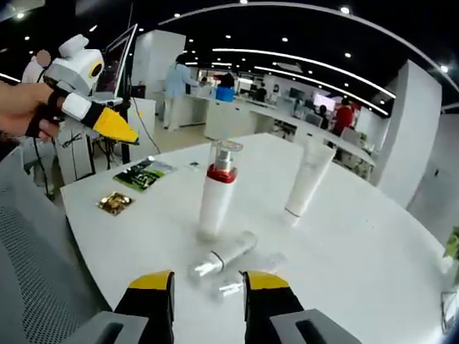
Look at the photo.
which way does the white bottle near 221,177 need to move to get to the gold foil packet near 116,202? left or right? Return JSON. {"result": "left"}
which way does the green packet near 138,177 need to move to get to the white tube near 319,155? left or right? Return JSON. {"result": "right"}
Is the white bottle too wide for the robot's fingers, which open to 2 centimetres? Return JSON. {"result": true}
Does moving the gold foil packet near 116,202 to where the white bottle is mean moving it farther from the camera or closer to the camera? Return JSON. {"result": "closer"}
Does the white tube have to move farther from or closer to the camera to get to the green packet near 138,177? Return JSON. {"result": "farther"}
